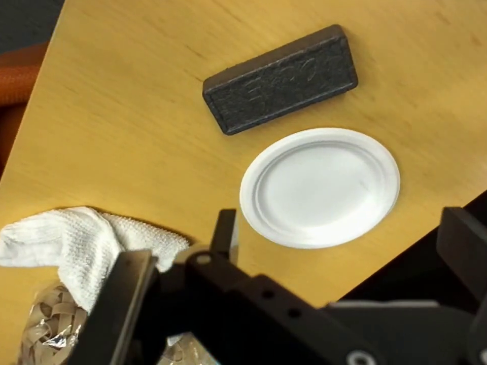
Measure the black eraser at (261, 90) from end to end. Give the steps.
True size ~ 12.6 cm
Endpoints: (211, 111), (350, 53)
Size in the image = sqrt((350 - 211)**2 + (111 - 53)**2) = 151 px
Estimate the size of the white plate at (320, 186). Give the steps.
True size ~ 17.3 cm
Endpoints: (240, 188), (398, 188)
Size in the image = 398 - 240 = 158 px
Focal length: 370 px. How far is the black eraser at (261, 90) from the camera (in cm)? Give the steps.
Distance from the camera = focal length * true size / size in the image = 370 * 12.6 / 151 = 30.9 cm
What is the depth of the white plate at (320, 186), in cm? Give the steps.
Distance from the camera = focal length * true size / size in the image = 370 * 17.3 / 158 = 40.5 cm
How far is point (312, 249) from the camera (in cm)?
48.2
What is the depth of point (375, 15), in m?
0.30
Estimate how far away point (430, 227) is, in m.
0.47
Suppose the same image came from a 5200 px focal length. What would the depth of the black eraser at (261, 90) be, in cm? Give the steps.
Distance from the camera = focal length * true size / size in the image = 5200 * 12.6 / 151 = 433.9 cm
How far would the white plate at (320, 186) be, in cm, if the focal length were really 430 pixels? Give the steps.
Distance from the camera = focal length * true size / size in the image = 430 * 17.3 / 158 = 47.1 cm
